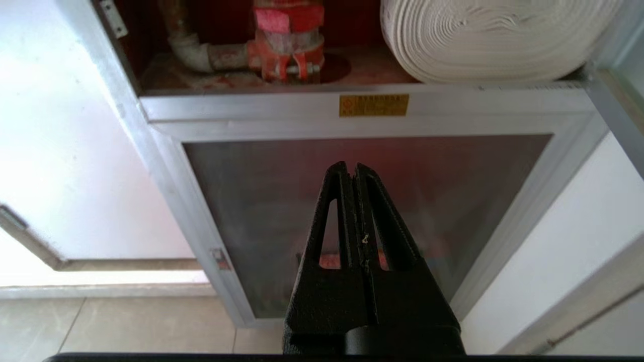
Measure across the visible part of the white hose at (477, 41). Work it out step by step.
Actual size ~ 26.9 cm
Edge pixels: (386, 41), (596, 41)
Apparent size = 596 - 386 = 210 px
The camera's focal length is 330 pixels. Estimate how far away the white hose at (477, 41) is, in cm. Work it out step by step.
Depth = focal length * actual size / apparent size = 330 * 26.9 / 210 = 42.3 cm
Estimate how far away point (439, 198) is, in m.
0.58
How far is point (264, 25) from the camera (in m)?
0.41
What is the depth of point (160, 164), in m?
0.51
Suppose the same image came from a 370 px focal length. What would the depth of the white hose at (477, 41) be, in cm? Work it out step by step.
Depth = focal length * actual size / apparent size = 370 * 26.9 / 210 = 47.4 cm
